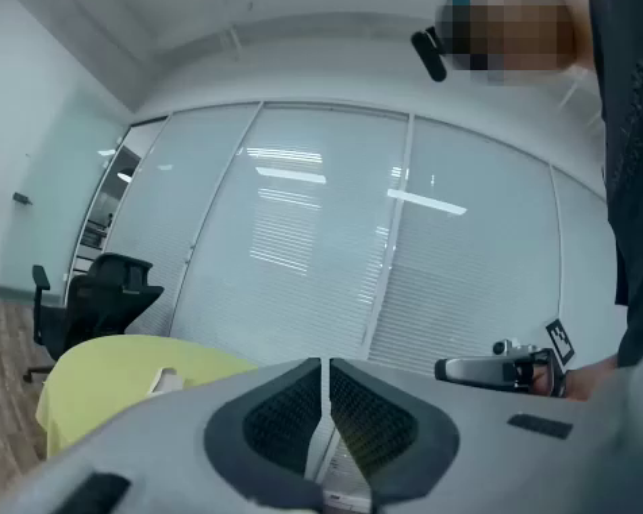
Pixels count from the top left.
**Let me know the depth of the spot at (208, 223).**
115.8 cm.

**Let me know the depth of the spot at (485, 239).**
92.6 cm.

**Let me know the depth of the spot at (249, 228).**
111.1 cm.

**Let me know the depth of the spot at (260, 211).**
112.6 cm.

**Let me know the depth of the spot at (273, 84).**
141.0 cm.

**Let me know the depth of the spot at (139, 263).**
79.6 cm.

